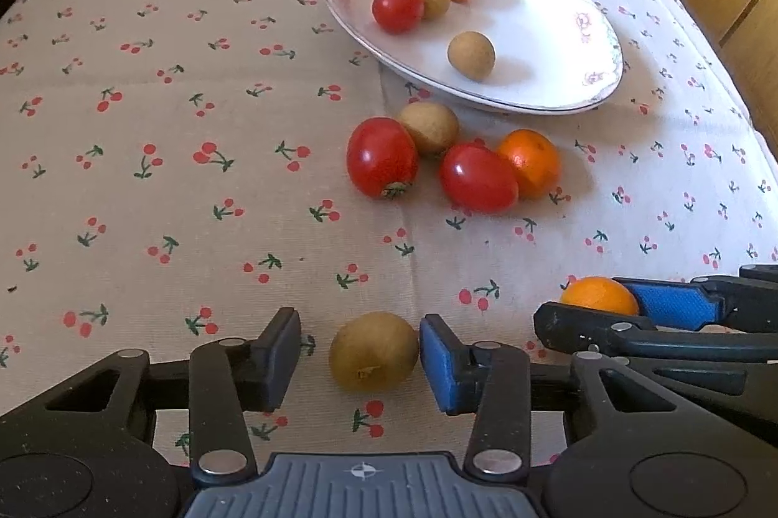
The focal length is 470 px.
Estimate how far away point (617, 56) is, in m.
0.236
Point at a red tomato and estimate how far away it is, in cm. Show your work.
Pixel: (383, 160)
Edges: (382, 117), (382, 196)
Size in pixels = 196 - 117 = 79 px
Physical size ≈ 3.4 cm
Distance from the camera = focal length · physical size / size in pixels = 470 · 3.4 / 79 = 20.2 cm
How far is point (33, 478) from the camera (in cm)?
4.8
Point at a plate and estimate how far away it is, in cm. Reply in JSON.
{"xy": [559, 59], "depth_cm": 26.1}
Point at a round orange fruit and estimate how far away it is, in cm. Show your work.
Pixel: (535, 160)
Edges: (516, 130), (547, 191)
Size in pixels = √((547 - 516)² + (191 - 130)²) = 68 px
Physical size ≈ 3.1 cm
Distance from the camera = focal length · physical size / size in pixels = 470 · 3.1 / 68 = 21.4 cm
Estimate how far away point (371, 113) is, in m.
0.225
